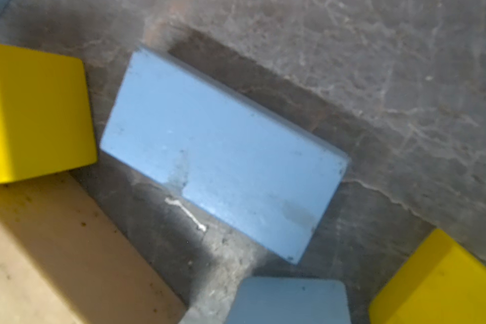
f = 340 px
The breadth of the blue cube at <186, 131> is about 2.9 centimetres.
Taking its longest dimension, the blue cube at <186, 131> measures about 5.9 centimetres.
